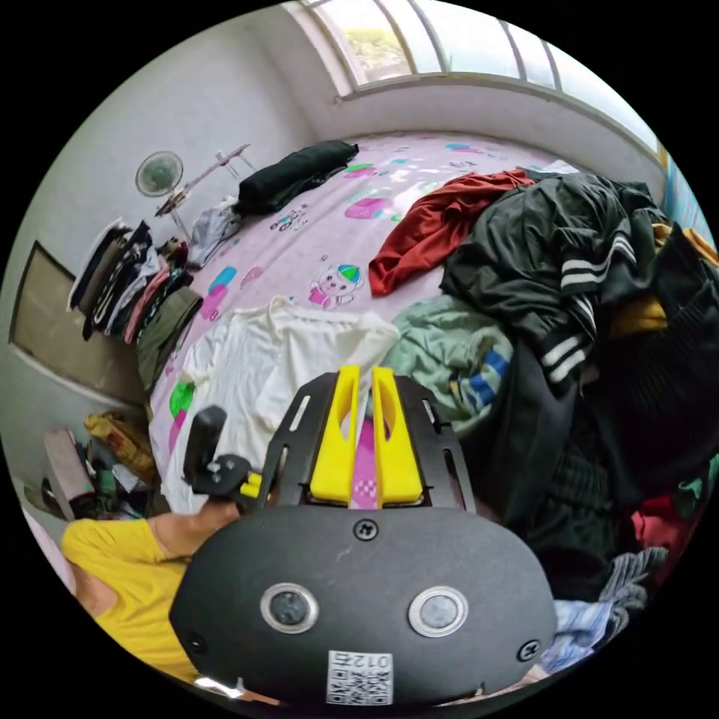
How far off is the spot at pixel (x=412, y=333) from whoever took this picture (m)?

Around 0.31 m.

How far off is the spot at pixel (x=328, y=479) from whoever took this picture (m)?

Around 0.06 m.

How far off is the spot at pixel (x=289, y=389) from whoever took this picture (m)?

Around 0.35 m.

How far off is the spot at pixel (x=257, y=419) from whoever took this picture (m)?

Around 0.35 m.

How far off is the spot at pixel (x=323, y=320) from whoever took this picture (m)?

Around 0.39 m.

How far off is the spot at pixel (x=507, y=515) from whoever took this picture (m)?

Around 0.14 m.

